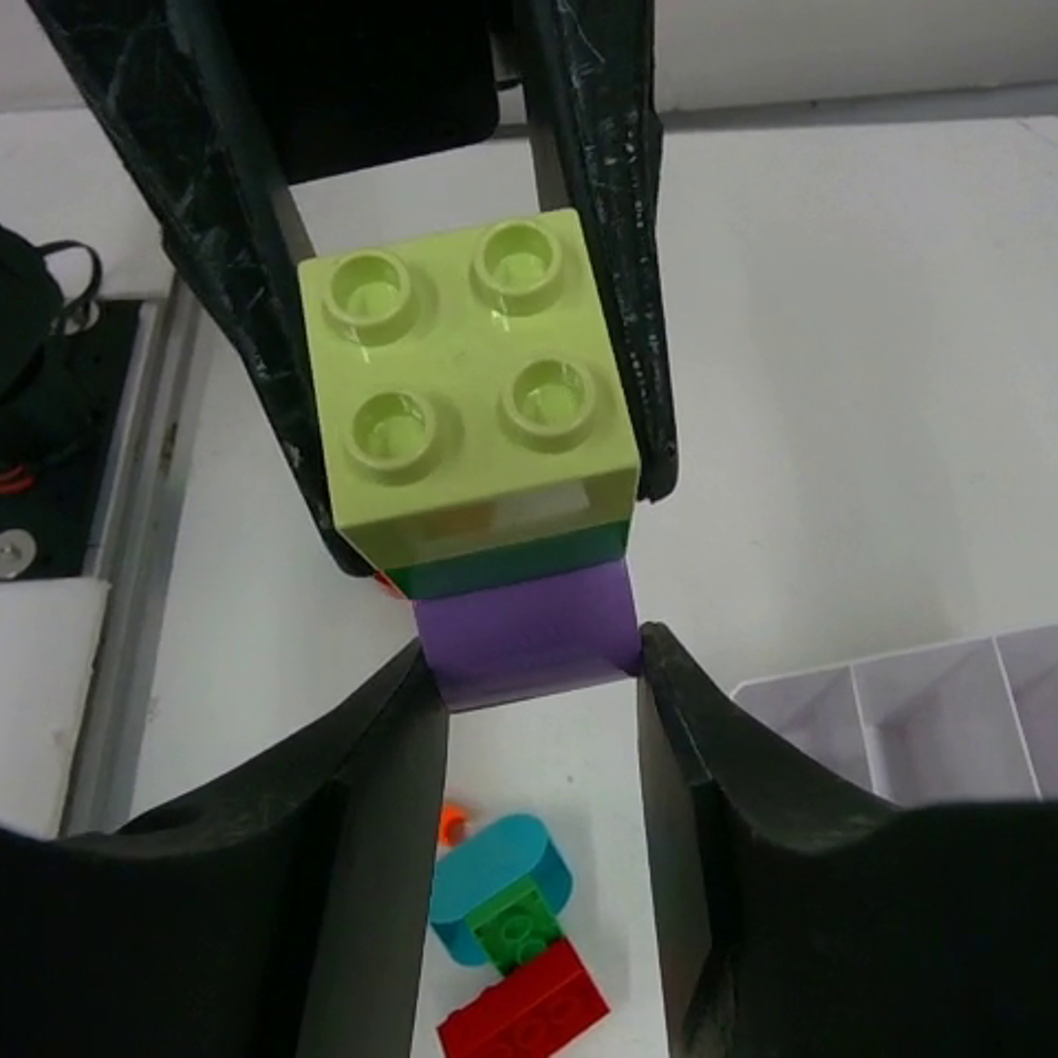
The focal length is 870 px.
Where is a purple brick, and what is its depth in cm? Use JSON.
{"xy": [554, 633], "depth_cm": 12.8}
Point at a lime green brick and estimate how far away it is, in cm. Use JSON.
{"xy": [470, 402], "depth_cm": 9.1}
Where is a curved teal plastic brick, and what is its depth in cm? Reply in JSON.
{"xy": [514, 849], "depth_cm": 37.0}
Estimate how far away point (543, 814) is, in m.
0.413
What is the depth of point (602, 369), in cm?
9.1
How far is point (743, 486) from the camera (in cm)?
49.5
